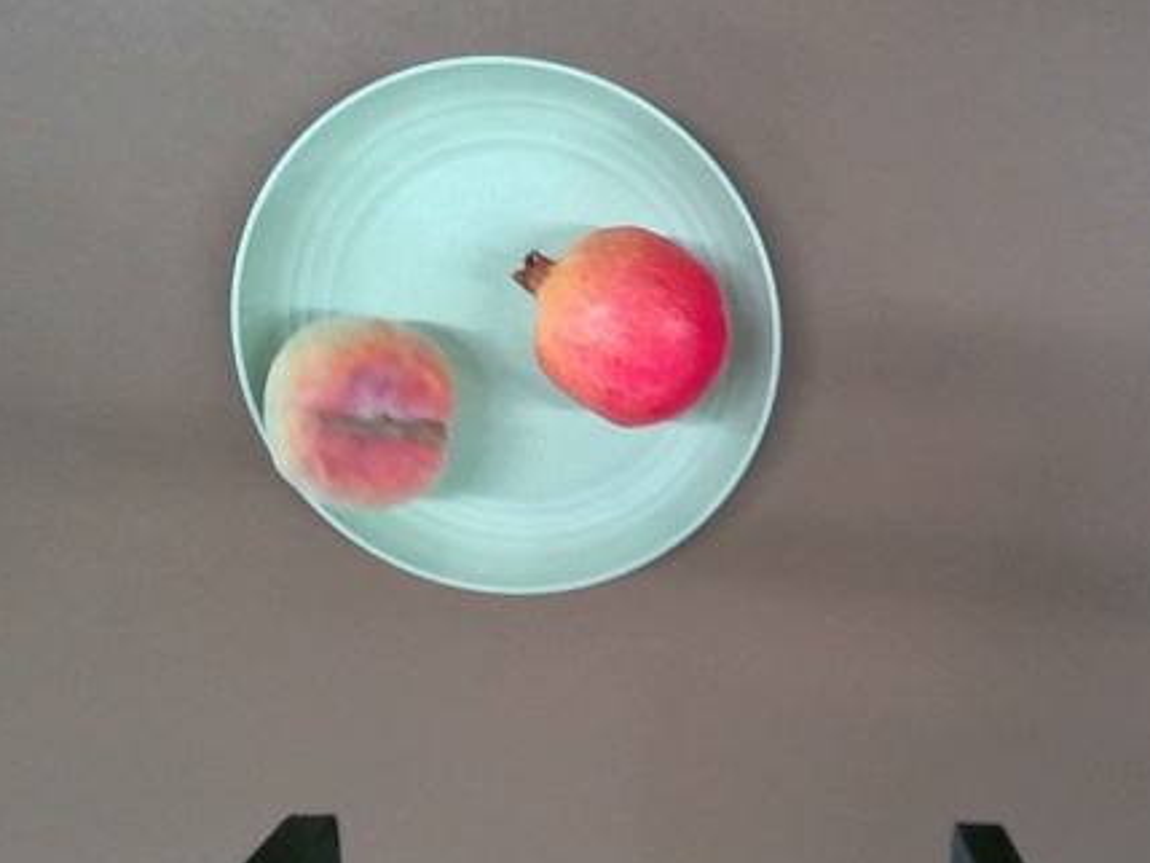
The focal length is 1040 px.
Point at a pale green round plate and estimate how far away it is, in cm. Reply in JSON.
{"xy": [454, 167], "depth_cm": 43.2}
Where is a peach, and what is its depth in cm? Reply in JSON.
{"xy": [357, 387], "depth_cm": 39.5}
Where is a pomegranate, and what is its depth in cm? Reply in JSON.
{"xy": [631, 328], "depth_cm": 38.4}
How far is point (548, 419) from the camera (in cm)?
46.8
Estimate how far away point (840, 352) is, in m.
0.47
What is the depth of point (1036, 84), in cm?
43.7
